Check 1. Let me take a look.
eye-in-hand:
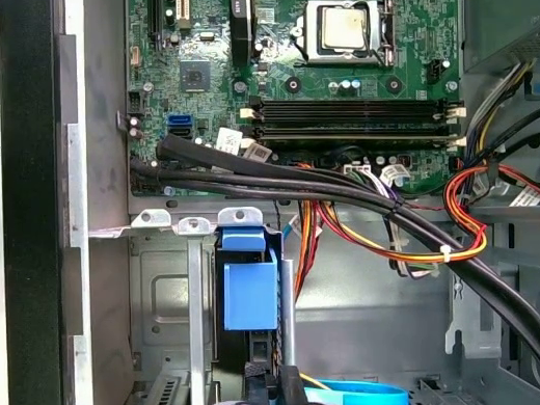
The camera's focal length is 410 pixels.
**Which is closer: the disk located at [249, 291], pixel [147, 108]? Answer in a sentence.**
Of the two, the disk located at [249, 291] and pixel [147, 108], the one nearest the camera is the disk located at [249, 291].

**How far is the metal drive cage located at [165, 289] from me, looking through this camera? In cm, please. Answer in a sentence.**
The z-distance from the camera to the metal drive cage located at [165, 289] is 30.4 centimetres.

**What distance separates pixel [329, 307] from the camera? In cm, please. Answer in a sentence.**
Pixel [329, 307] sits 31.7 centimetres from the camera.

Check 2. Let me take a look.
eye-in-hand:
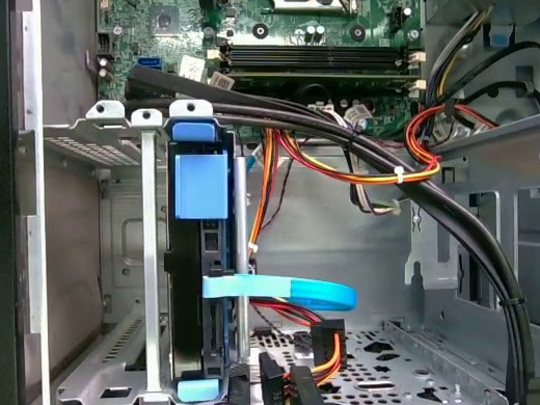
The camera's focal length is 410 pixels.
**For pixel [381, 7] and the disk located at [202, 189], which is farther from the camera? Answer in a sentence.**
Comparing the disk located at [202, 189] and pixel [381, 7], the more distant object is pixel [381, 7].

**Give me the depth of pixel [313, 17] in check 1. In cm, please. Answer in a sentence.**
The camera is separated from pixel [313, 17] in check 1 by 30.2 centimetres.

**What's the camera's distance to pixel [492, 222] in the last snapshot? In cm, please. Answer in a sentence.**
Pixel [492, 222] in the last snapshot has a depth from the camera of 24.9 centimetres.

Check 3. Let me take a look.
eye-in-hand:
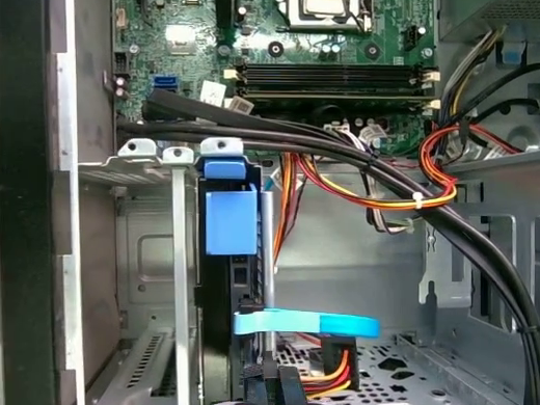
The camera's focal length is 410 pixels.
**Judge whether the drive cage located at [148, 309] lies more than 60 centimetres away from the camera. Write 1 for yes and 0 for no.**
0

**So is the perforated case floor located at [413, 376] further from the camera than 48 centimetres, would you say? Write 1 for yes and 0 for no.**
0

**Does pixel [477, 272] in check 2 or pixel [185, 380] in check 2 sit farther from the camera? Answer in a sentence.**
Looking at pixel [477, 272] in check 2 and pixel [185, 380] in check 2, the one further back is pixel [477, 272] in check 2.

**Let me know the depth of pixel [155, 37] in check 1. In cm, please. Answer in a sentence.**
The image puts pixel [155, 37] in check 1 at a depth of 29.3 centimetres.

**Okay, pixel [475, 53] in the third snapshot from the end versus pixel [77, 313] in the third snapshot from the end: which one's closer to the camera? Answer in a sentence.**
Looking at pixel [475, 53] in the third snapshot from the end and pixel [77, 313] in the third snapshot from the end, the camera sits closer to pixel [77, 313] in the third snapshot from the end.

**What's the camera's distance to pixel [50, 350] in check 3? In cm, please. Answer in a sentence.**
The distance from the camera to pixel [50, 350] in check 3 is 14.3 centimetres.

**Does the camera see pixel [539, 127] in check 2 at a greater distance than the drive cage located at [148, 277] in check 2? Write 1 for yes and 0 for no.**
1

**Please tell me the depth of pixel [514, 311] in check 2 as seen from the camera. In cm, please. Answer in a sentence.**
The depth at pixel [514, 311] in check 2 is 20.1 centimetres.

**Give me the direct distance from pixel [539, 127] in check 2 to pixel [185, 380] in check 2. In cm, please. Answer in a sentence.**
The 3D distance between pixel [539, 127] in check 2 and pixel [185, 380] in check 2 comes to 20.4 centimetres.

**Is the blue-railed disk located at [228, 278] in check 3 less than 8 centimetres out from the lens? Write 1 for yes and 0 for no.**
0

